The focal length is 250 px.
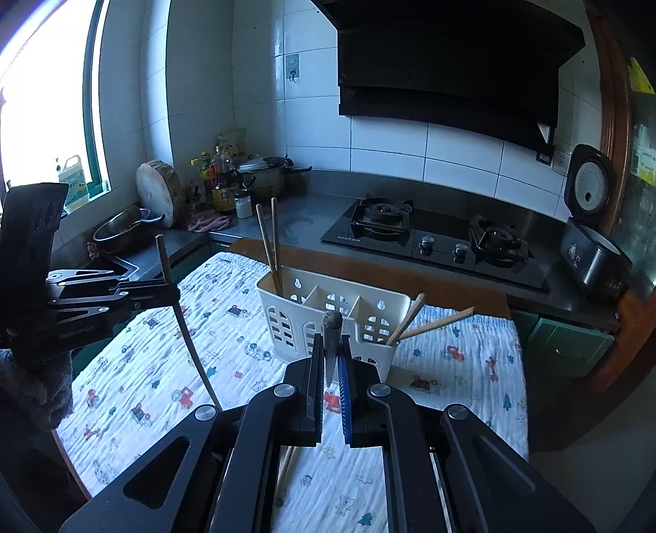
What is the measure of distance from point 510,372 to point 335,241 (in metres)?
0.592

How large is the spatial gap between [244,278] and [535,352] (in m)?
0.876

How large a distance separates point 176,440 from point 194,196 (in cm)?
107.0

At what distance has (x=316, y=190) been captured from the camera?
1.163 metres

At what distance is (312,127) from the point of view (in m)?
1.019

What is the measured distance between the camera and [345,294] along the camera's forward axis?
1.121 ft

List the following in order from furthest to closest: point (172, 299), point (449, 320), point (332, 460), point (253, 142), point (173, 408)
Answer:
1. point (253, 142)
2. point (173, 408)
3. point (332, 460)
4. point (449, 320)
5. point (172, 299)

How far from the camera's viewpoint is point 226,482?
0.128 ft

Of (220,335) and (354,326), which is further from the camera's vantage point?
(220,335)

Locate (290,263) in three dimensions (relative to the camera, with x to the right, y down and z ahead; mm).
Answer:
(-94, -40, 645)

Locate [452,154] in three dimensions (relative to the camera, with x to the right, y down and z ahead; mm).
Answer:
(517, -515, 857)

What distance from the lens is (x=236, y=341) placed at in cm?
43.1

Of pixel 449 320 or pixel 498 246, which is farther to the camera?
pixel 498 246

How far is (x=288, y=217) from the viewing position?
93.7cm

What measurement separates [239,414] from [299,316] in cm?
23.8

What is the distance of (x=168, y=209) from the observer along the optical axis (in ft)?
2.697

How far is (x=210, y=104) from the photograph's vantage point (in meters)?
0.934

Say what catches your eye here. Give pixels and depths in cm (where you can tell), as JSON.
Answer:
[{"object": "gas hob", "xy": [434, 242], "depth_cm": 77.6}, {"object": "cloth-covered table", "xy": [471, 369], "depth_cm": 36.2}, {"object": "rice cooker", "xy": [590, 249]}, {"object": "white slotted utensil caddy", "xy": [307, 331], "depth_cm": 31.9}]
